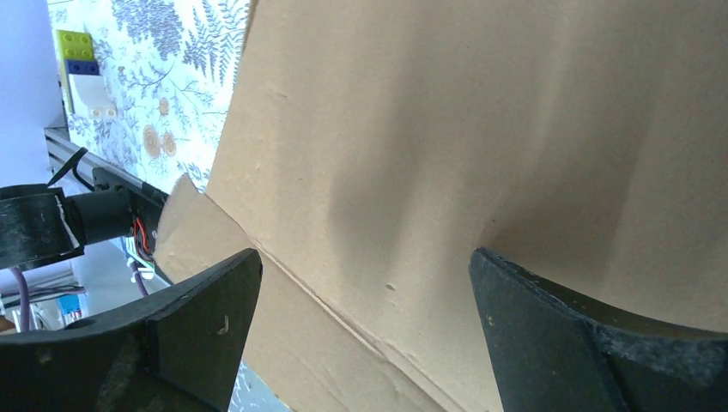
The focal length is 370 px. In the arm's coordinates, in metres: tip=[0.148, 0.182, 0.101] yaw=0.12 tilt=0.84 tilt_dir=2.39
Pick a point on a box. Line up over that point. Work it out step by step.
Box: pixel (448, 128)
Spot straight below the gripper: (400, 237)
Gap right in the picture ≈ 0.020 m
Gap up in the picture ≈ 0.050 m
Picture right, in the arm's axes = (cos(yaw), sin(yaw)) = (cos(0.12), sin(0.12)) = (0.993, 0.120)
Picture up, in the arm's axes = (-sin(yaw), cos(yaw)) = (-0.120, 0.993)
Move = gap right · picture right + gap up · picture up = 0.020 · (0.993, 0.120) + 0.050 · (-0.120, 0.993) = (0.014, 0.052) m
New position = tip + move = (0.148, 0.182) + (0.014, 0.052) = (0.162, 0.234) m
Length of the move = √(0.014² + 0.052²) = 0.054 m
Lined up before moving (within 0.02 m)? 0.054 ≥ 0.02, so no
